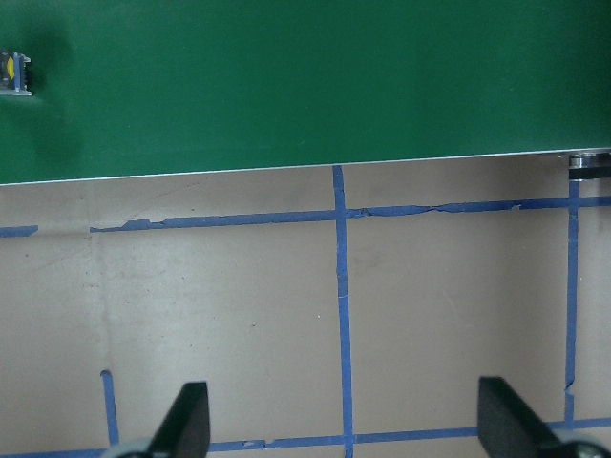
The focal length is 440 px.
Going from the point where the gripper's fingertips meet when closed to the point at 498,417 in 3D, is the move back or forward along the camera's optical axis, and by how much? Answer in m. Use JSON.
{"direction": "back", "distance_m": 0.030}

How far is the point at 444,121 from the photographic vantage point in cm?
36.3

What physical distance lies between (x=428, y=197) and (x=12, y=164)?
372 mm

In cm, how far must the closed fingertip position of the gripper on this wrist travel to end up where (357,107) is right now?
25.7

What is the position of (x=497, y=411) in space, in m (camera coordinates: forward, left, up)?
(0.130, -0.055, -0.055)

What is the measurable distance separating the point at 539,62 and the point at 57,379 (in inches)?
21.33

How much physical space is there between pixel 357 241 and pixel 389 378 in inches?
5.83

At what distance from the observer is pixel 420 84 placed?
36.0 cm

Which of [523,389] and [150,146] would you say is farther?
[523,389]

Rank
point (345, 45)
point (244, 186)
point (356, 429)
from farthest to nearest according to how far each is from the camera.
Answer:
point (356, 429), point (244, 186), point (345, 45)

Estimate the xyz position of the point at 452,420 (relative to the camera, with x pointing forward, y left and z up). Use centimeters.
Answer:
(46.6, -14.9, -20.6)

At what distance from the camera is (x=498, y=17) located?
35.6cm

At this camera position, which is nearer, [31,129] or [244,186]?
[31,129]

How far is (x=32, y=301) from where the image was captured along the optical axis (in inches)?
17.41

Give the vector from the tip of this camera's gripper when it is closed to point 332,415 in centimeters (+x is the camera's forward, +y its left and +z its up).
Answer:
(30.3, -1.2, -13.9)

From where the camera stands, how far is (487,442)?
138 mm

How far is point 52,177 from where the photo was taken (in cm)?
36.5

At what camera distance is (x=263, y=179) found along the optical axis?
1.429 ft

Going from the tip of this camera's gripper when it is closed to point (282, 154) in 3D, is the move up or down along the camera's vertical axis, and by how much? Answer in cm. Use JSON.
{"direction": "up", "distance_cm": 12.0}

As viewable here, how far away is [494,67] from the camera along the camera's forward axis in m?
0.36

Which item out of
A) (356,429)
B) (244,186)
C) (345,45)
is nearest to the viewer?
(345,45)

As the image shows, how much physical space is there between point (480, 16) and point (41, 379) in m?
0.54

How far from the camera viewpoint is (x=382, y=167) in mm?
437

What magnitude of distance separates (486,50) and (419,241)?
0.18 m

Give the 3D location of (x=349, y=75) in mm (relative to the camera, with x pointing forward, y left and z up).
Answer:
(359, -31, 122)

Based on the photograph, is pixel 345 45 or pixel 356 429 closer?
pixel 345 45

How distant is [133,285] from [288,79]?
255 mm
